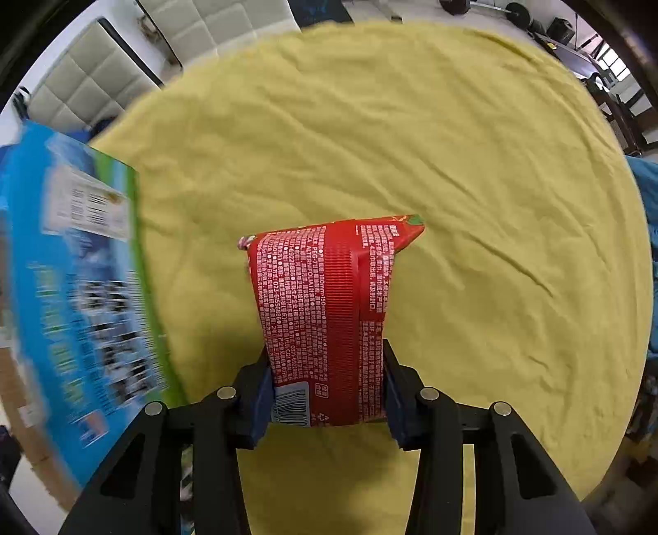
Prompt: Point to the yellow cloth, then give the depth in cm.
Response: 452,164, 11.8 cm

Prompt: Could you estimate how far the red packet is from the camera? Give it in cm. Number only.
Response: 8.8

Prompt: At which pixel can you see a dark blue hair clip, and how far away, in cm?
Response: no dark blue hair clip in this image

